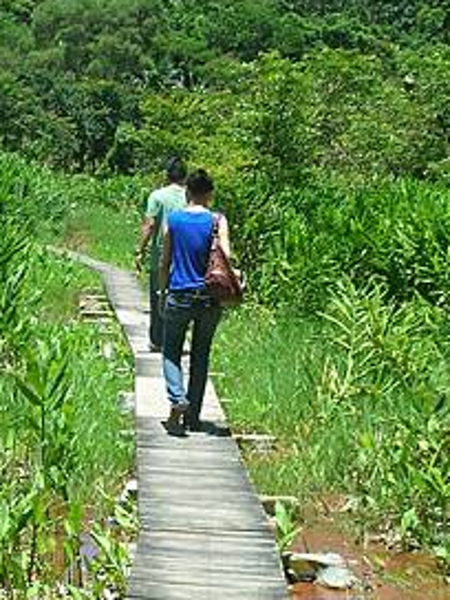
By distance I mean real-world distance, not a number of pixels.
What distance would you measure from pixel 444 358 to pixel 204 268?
2.74 metres

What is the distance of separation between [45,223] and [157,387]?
16.5 metres

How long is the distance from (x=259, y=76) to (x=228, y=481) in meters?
11.6

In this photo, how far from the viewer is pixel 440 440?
21.8ft

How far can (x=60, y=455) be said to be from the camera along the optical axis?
5.85m

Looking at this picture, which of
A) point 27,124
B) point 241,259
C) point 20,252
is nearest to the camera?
point 20,252

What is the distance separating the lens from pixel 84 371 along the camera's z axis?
8308 mm

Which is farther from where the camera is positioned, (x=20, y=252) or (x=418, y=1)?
(x=418, y=1)

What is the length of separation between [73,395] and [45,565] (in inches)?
93.4

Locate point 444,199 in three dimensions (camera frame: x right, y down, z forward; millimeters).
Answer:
(2563, -1173, 13639)

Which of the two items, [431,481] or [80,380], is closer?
[431,481]

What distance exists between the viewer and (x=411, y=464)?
21.7 ft

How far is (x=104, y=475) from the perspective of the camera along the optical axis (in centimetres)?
675

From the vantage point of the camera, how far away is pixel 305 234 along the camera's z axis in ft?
43.1

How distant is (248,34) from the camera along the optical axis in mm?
56186

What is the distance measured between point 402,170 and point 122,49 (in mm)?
32301

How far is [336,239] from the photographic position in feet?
40.7

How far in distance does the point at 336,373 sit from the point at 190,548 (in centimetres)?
299

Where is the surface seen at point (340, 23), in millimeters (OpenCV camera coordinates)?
(5727, -13790, 57825)

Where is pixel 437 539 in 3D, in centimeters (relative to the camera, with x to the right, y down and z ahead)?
(111, 125, 602)

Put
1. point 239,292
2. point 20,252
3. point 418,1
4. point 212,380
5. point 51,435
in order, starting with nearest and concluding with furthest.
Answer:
1. point 51,435
2. point 239,292
3. point 212,380
4. point 20,252
5. point 418,1

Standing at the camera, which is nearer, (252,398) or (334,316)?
(252,398)

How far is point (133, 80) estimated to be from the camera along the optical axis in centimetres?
5685
